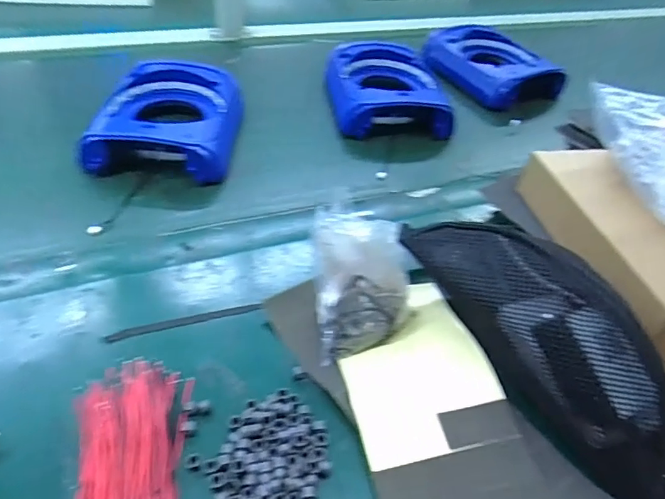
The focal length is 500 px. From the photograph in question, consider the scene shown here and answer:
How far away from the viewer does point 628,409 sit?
0.354 m

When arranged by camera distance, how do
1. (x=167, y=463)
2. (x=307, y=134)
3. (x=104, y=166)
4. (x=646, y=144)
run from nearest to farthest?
(x=167, y=463) → (x=646, y=144) → (x=104, y=166) → (x=307, y=134)

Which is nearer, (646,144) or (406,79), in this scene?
(646,144)

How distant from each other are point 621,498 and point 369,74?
2.067 ft

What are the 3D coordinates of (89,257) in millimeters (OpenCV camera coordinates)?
(-246, 8, 502)

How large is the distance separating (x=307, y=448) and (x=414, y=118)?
1.805 feet

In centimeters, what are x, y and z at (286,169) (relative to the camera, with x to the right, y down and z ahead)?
(-6.0, -10.4, 64.7)

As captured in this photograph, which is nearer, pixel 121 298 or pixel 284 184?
pixel 121 298

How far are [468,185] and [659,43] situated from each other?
0.905 metres

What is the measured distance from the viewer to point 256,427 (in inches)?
14.79

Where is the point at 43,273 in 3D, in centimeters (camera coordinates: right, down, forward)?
(-27.9, 2.3, 48.0)

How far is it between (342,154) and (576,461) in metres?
0.456

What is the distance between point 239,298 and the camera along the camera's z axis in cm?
47.6

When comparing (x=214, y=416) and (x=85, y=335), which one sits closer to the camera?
(x=214, y=416)

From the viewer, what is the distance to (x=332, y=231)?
426 millimetres

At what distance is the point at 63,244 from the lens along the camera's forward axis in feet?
1.683

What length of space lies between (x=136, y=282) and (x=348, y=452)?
26.0 centimetres

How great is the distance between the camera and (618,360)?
1.191 feet

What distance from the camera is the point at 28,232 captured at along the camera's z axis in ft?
1.742

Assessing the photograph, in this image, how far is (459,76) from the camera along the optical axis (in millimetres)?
813

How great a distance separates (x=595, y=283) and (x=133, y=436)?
0.368 m

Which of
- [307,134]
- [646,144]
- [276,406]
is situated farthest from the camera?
[307,134]

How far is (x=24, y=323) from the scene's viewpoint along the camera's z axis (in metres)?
0.435
